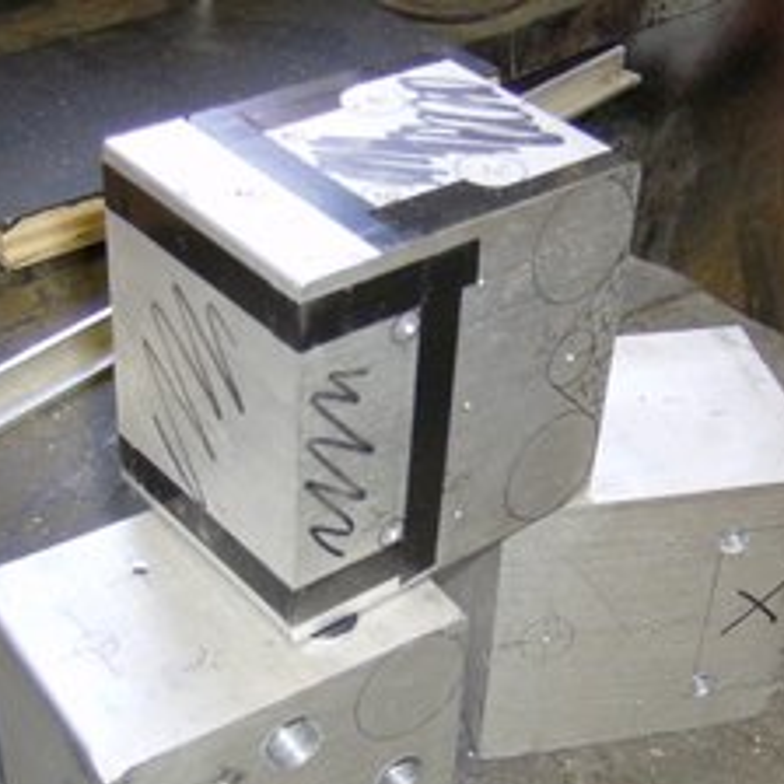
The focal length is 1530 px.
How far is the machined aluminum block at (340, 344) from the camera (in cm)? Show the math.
Edges: (347, 70), (347, 613)
True span ≈ 19.3 cm
Span in pixels = 613 − 70 = 543 px
Distance = focal length × true span / span in pixels = 1530 × 19.3 / 543 = 54.4 cm
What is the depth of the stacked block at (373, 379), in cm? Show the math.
Edges: (336, 73), (336, 621)
True span ≈ 19.5 cm
Span in pixels = 621 − 73 = 548 px
Distance = focal length × true span / span in pixels = 1530 × 19.5 / 548 = 54.4 cm
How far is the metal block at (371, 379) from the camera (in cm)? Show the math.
Edges: (346, 72), (346, 613)
True span ≈ 19.2 cm
Span in pixels = 613 − 72 = 541 px
Distance = focal length × true span / span in pixels = 1530 × 19.2 / 541 = 54.3 cm
